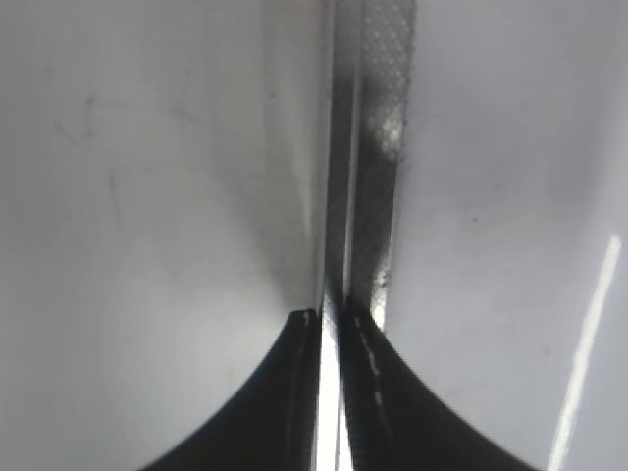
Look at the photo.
Next: the surface at (148, 103) or the surface at (562, 349), which is closer to the camera? Tell me briefly.
The surface at (148, 103) is closer.

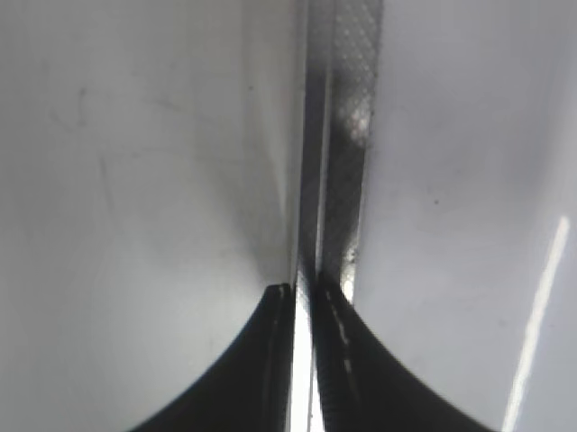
Next: the surface at (251, 294) or the surface at (418, 57), which is closer to the camera? Tell me briefly.
The surface at (418, 57) is closer.

